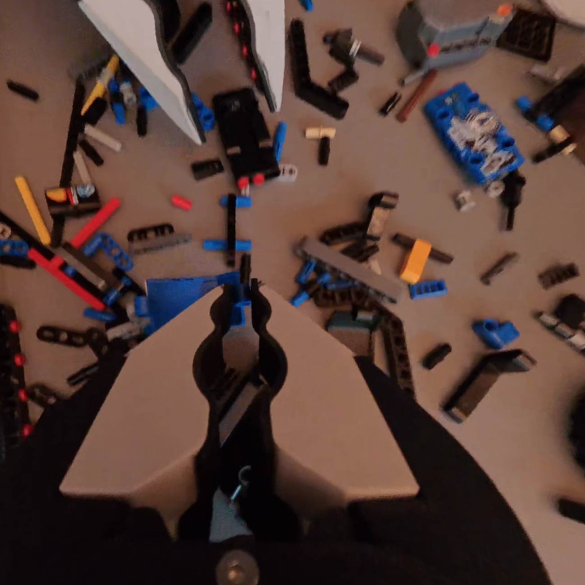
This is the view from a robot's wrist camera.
Between the surface at <369, 192> and the surface at <156, 310>, the greater distance from the camera belongs to the surface at <369, 192>.
The camera sees the surface at <478, 255> at a depth of 0.21m.
The camera sees the surface at <3, 133> at a depth of 0.18m.
The surface at <312, 311> sits 0.19m from the camera.
From the viewpoint of this photo, the surface at <226, 265> is 0.18m away.
The distance between the camera and the surface at <545, 511> comes out to 0.18m.
